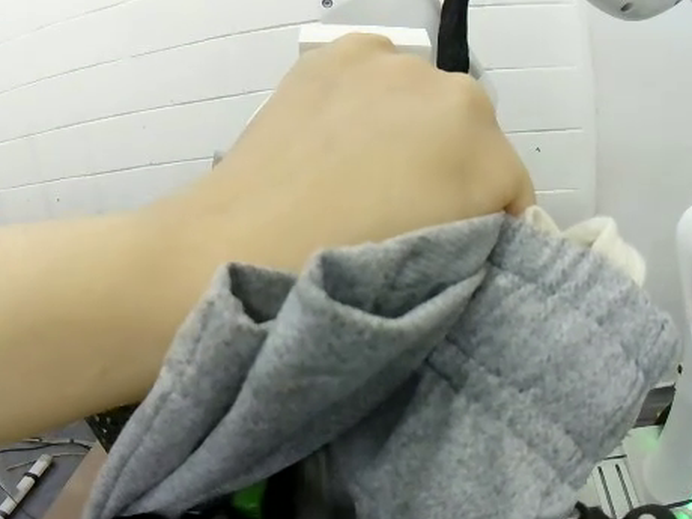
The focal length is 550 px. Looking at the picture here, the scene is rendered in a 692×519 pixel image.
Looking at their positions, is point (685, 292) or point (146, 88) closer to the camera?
point (685, 292)

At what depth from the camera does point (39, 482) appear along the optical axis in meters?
1.619

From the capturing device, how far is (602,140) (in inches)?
62.11

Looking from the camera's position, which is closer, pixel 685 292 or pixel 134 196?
pixel 685 292

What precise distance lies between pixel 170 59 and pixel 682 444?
1.709 metres

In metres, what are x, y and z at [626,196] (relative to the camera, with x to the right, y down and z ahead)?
(0.934, -0.210, 1.634)

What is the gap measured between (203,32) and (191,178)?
491 millimetres

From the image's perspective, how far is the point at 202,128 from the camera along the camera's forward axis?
5.586 ft

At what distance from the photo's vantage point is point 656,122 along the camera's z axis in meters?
1.522

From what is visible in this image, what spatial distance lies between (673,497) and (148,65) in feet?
5.913

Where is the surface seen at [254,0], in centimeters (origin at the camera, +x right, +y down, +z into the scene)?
(-27.1, -81.1, 155.1)

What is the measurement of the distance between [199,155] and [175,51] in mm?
359

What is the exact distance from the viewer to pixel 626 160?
5.203 ft

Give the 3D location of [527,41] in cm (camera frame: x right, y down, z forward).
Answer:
(57.2, -67.3, 153.4)

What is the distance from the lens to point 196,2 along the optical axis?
156.2 cm

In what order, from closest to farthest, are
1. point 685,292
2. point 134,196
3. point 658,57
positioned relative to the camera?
point 685,292, point 658,57, point 134,196

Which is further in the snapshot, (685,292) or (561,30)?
(561,30)

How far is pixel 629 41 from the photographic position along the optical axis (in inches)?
56.77

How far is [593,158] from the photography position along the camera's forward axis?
5.377ft

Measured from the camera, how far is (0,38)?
1635 millimetres

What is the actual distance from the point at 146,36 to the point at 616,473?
1748mm

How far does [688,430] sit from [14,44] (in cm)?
222.8

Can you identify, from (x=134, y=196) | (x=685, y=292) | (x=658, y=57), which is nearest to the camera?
(x=685, y=292)
